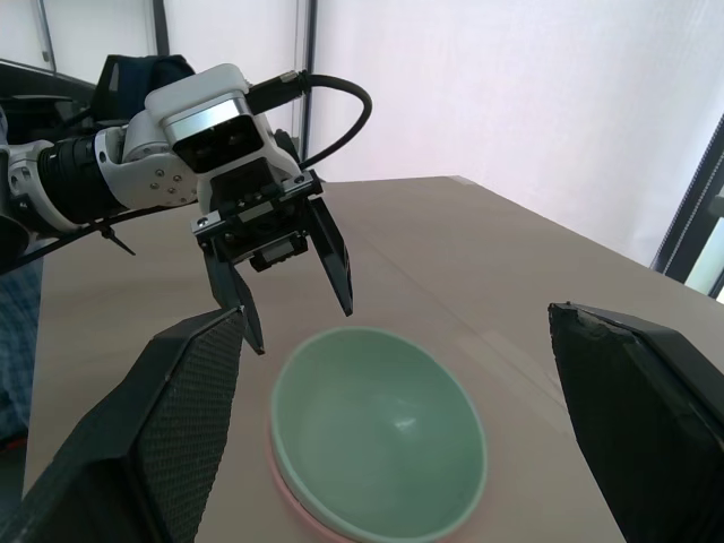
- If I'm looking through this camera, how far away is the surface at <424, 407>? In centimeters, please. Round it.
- Around 34 centimeters
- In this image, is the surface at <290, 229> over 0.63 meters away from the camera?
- No
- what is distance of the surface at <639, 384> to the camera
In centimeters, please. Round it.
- Around 7 centimeters
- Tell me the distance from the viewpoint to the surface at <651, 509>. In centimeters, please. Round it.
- Around 7 centimeters
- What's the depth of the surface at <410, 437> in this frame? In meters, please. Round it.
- Around 0.33 meters
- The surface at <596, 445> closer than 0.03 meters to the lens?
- No
